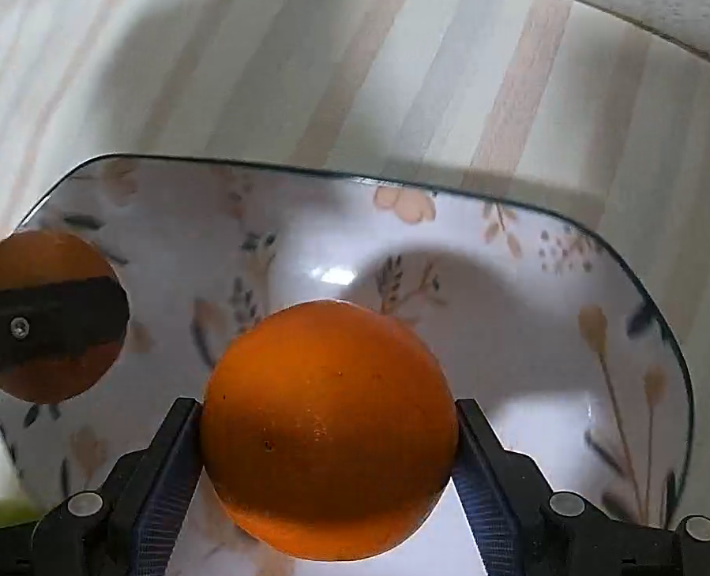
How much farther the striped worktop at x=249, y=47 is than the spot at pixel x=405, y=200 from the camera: five centimetres.
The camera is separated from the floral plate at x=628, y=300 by twelve centimetres.
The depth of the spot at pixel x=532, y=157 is fifteen centimetres.
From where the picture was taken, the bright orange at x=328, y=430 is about nine centimetres away.
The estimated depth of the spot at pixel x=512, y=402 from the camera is fourteen centimetres.
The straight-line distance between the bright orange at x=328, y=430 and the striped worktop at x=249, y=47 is sixteen centimetres.
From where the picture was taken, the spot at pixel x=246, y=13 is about eighteen centimetres away.
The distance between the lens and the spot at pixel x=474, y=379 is fourteen centimetres.
